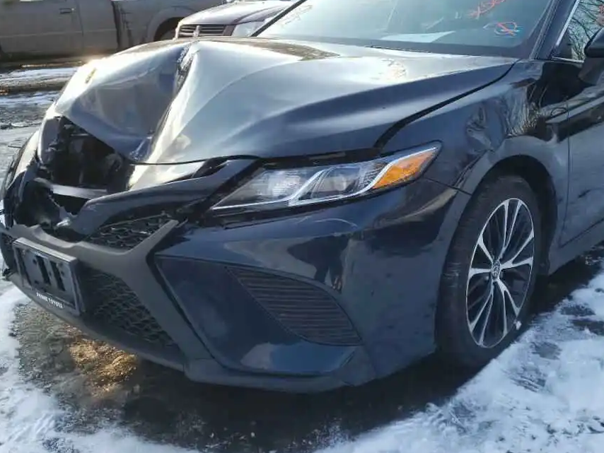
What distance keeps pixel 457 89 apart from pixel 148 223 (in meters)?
1.11

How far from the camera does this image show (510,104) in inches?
96.9

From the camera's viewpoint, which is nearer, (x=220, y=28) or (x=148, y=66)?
(x=148, y=66)

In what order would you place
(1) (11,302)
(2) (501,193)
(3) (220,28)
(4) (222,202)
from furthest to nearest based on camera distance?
(3) (220,28)
(1) (11,302)
(2) (501,193)
(4) (222,202)

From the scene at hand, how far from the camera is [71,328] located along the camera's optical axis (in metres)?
3.09

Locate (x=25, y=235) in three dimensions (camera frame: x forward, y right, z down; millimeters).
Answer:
(2503, -936, 29)

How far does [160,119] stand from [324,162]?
657mm

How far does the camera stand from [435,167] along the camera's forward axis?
7.13ft

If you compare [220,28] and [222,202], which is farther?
[220,28]

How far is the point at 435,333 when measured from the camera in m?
2.36

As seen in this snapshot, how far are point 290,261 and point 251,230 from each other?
0.47 ft

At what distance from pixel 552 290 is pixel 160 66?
6.61 feet

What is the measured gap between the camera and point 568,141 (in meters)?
2.74

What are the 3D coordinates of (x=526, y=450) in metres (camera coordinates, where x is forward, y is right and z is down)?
(2.18, 0.69, 0.69)

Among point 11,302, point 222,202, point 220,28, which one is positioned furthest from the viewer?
point 220,28

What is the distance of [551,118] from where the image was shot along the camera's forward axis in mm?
2637

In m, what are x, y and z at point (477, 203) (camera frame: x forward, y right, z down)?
(2.36, 0.59, -0.08)

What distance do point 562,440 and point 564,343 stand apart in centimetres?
64

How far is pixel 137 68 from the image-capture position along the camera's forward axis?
106 inches

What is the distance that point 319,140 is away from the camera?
2.09m

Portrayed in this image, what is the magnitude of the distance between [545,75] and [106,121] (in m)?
1.63

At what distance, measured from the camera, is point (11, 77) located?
39.7 ft

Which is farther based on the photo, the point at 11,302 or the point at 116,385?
the point at 11,302
